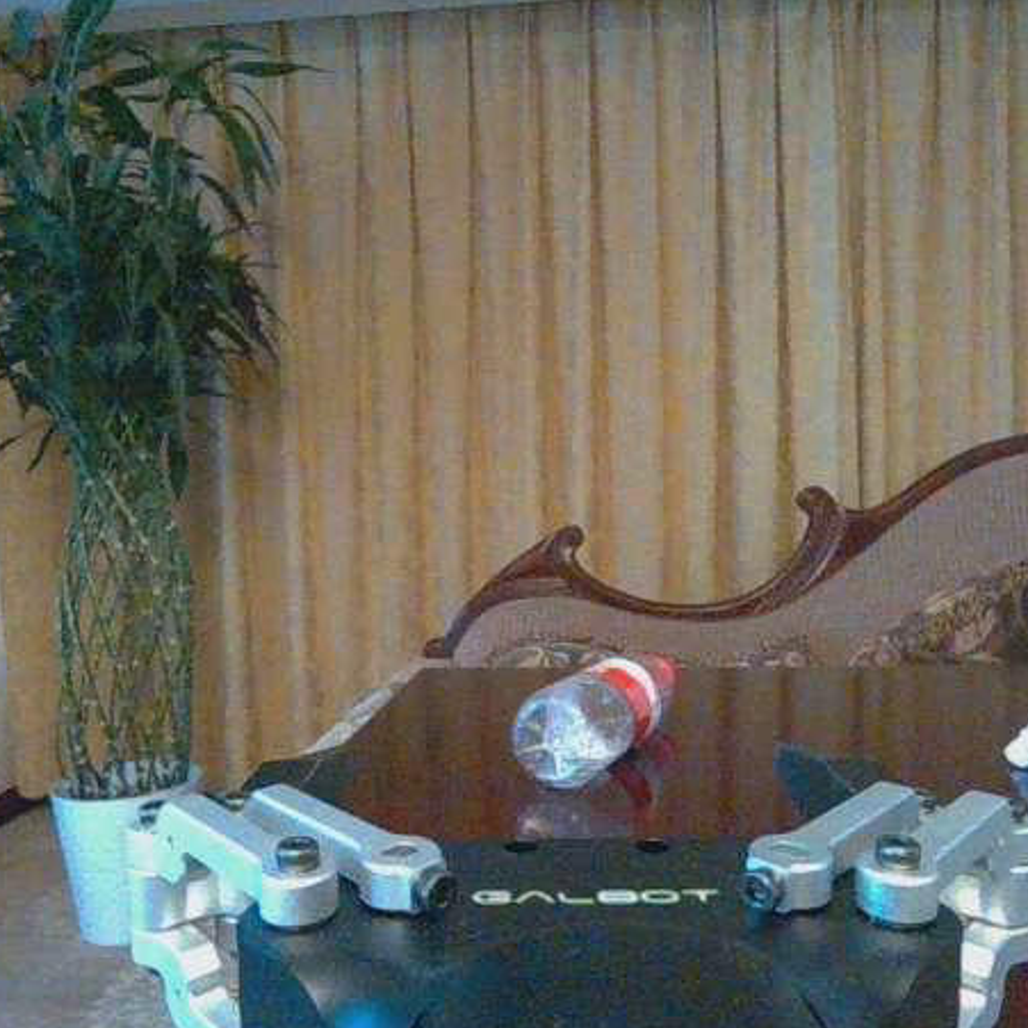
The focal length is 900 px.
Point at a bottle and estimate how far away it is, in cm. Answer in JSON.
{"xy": [580, 723], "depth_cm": 56.2}
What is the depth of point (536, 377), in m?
2.583
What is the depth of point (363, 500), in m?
2.691
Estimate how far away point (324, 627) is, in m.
2.722
